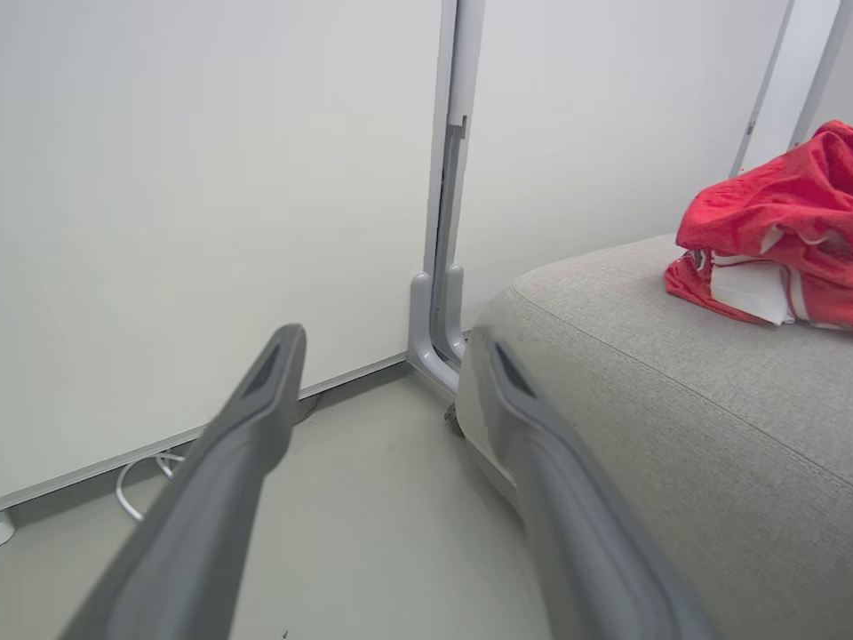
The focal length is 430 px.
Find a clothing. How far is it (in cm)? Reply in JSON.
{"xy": [802, 231], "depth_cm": 33.7}
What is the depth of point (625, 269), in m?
0.515
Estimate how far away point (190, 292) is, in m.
0.564
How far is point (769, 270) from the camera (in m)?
0.384
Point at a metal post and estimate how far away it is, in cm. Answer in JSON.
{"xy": [447, 178], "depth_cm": 73.3}
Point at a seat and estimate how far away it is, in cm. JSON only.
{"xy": [722, 428], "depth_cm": 32.9}
